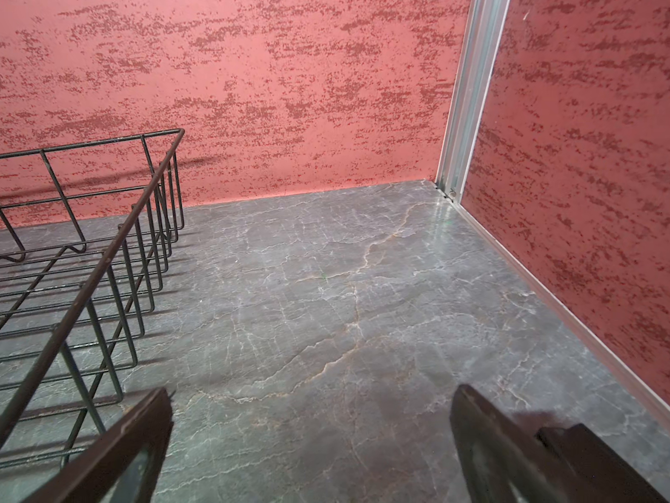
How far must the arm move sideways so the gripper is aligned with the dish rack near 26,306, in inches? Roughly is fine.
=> Measured left/right from the fingertips, the dish rack sits 11 inches left.
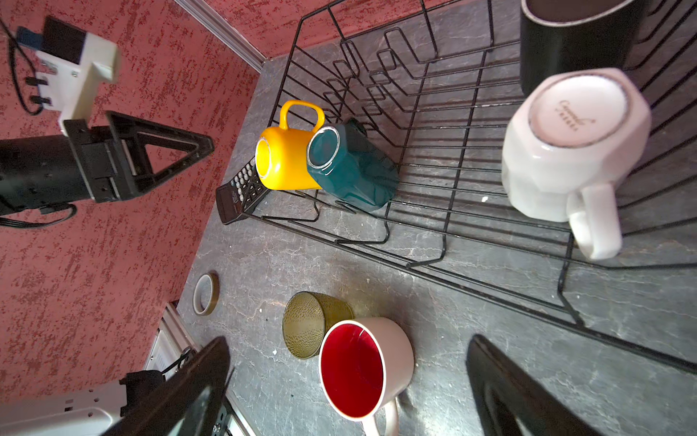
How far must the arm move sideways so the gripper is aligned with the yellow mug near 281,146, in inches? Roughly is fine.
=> Measured left/right from the fingertips, the yellow mug near 281,146 sits 3 inches left.
